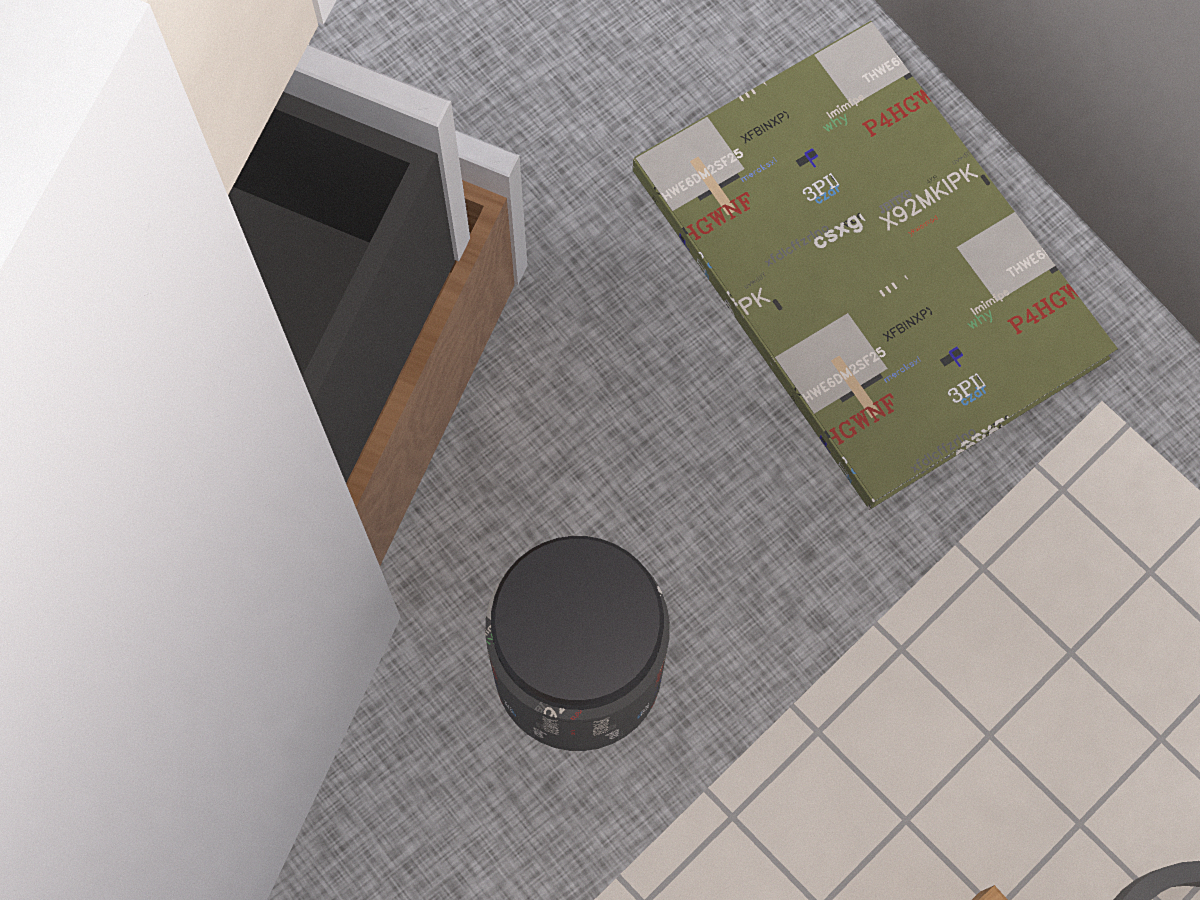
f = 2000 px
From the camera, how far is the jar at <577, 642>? 87.5 centimetres
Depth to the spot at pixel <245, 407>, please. 60.3 centimetres
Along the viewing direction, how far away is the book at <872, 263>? 103.8 centimetres
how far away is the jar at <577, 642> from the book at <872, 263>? 28.7 centimetres
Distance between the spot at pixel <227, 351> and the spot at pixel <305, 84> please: 23.4 centimetres
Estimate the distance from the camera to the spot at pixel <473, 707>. 98.4 centimetres
